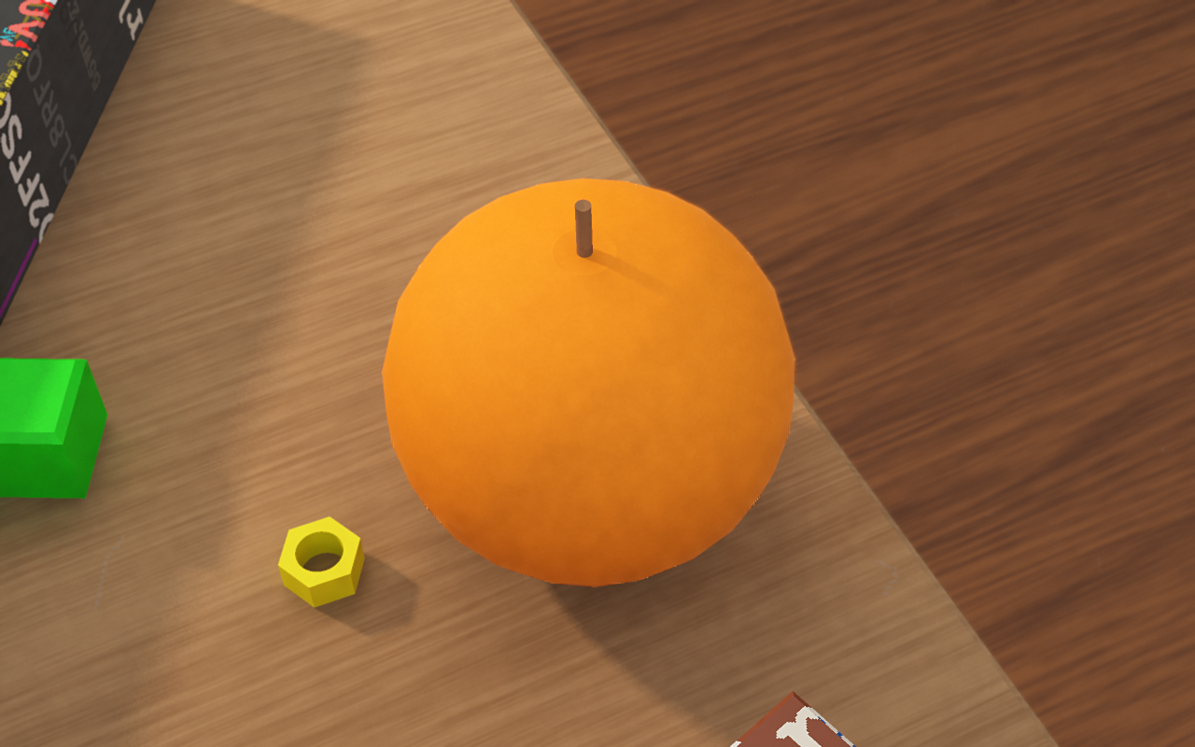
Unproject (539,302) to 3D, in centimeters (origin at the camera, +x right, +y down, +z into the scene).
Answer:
(-0.9, -1.1, 26.6)

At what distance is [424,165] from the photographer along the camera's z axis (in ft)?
1.229

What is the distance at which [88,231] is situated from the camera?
364 mm

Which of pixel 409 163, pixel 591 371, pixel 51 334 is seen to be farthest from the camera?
pixel 409 163

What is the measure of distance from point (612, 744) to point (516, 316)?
7.4 cm

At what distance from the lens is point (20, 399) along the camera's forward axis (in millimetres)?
311

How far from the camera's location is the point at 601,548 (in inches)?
10.76

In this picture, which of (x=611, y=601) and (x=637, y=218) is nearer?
(x=637, y=218)

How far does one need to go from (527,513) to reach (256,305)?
0.345 ft

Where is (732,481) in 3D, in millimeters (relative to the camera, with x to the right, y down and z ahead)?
(21, 17, 275)

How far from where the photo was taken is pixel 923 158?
4.396ft

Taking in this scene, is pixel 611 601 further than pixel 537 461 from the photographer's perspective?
Yes

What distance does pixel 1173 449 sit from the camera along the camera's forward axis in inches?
45.73

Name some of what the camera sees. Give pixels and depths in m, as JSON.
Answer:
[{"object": "nut", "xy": [313, 545], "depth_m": 0.310}]

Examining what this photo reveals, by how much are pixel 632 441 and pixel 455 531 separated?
3.9 cm

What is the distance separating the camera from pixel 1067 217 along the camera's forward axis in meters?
1.298

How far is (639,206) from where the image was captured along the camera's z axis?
280mm
